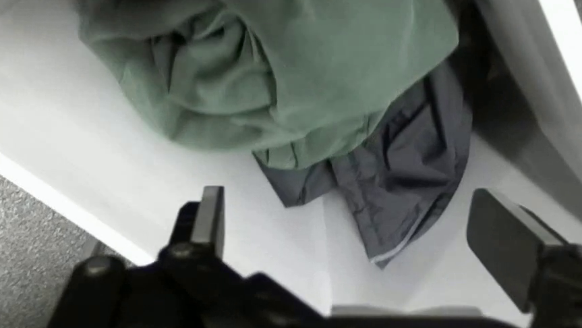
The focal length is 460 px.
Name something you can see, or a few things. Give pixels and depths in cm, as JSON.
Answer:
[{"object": "grey bin", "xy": [580, 53], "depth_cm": 29.9}, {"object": "green cloth", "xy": [329, 34], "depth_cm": 38.2}]

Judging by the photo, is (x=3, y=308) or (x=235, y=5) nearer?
(x=235, y=5)

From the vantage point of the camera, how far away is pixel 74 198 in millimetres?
382

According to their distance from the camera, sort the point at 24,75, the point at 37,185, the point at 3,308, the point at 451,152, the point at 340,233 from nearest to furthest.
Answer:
the point at 37,185 → the point at 24,75 → the point at 451,152 → the point at 340,233 → the point at 3,308

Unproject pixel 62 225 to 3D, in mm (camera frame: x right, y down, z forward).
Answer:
(-756, 204, 1479)

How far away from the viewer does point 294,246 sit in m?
0.685

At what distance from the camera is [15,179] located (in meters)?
0.356

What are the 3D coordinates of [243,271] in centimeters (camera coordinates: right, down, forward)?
(-5.7, 12.6, 54.3)

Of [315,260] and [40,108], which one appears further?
[315,260]

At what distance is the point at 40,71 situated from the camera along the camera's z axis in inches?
16.10

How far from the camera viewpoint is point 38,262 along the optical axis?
5.270ft

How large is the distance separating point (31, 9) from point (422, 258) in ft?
1.869

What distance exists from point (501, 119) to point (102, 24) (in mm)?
591

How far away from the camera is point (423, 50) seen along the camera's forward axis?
0.424m

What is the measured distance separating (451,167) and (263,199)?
26.7 cm

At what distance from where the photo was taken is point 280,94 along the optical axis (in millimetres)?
407

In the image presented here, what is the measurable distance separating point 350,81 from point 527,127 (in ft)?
1.327

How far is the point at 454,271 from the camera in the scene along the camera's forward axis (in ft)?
2.038
